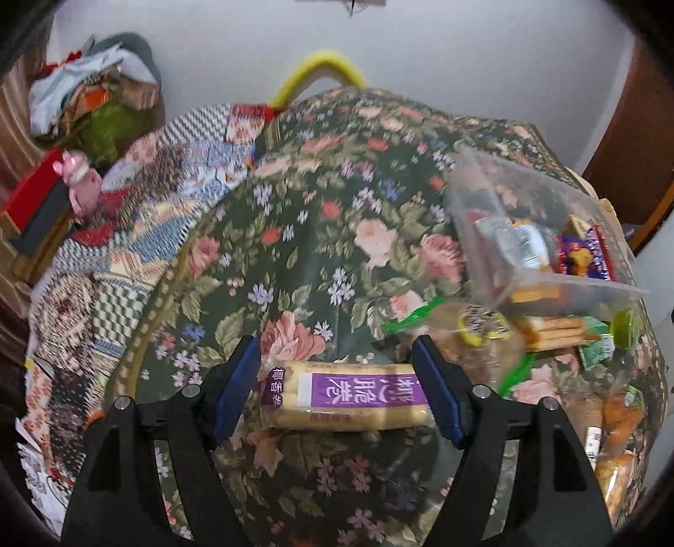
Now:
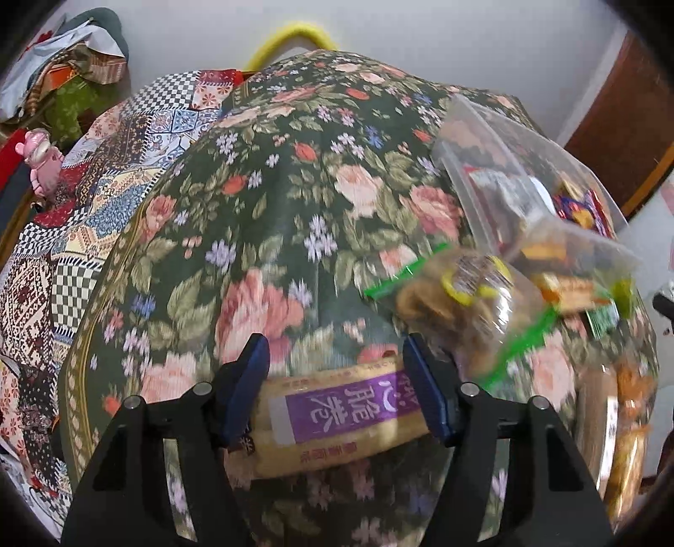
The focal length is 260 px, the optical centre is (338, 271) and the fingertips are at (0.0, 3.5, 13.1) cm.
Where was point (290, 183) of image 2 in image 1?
[317, 239]
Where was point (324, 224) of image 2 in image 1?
[345, 275]
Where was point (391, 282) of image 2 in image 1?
[398, 323]
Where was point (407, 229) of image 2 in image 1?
[415, 276]
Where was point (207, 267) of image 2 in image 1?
[249, 305]
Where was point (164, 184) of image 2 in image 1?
[207, 225]
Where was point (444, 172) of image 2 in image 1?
[454, 218]
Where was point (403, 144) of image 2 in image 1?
[418, 193]
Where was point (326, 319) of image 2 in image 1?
[343, 352]
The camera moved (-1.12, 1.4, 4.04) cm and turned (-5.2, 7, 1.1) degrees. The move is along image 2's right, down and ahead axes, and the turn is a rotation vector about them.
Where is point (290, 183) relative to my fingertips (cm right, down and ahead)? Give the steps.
In image 1: (317, 239)
Lens distortion: too large to triangulate
Depth by eye ≈ 16.5 cm
Right of the camera ≈ -3.2 cm
Down from the camera ≈ -5.9 cm
From the fingertips = (right, down, depth) - fingertips = (-3.2, -5.9, 16.5) - (0.0, 3.5, 13.1) = (-3.2, -9.4, 3.4) cm
Would the fingertips close on that exact spot? no
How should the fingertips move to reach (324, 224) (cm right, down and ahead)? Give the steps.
In image 1: (345, 275)
Lens distortion: small
Without the rotation = (345, 275) rotated by (5.2, -7, -1.1) degrees = (313, 251)
Disparity in y = 251 - 224 = 27 px
Pixels from centre = 251 - 271 = -20 px
Depth = (focal length · move down - pixels from centre · move ahead) / disparity = (260 · 1.4 - (-20) · 4.04) / 27 = (364 - (-80.8)) / 27 = 444.8 / 27 = 16.5 cm
Right of the camera = (x - centre x) · depth / focal length = (324 - 338) · 16.5 / 260 = -0.9 cm
Down from the camera = (y - centre y) · depth / focal length = (224 - 271) · 16.5 / 260 = -3.0 cm
From the fingertips = (right, down, depth) - fingertips = (-0.9, -3.0, 16.5) - (0.0, 3.5, 13.1) = (-0.9, -6.5, 3.4) cm
Would the fingertips close on that exact spot? no
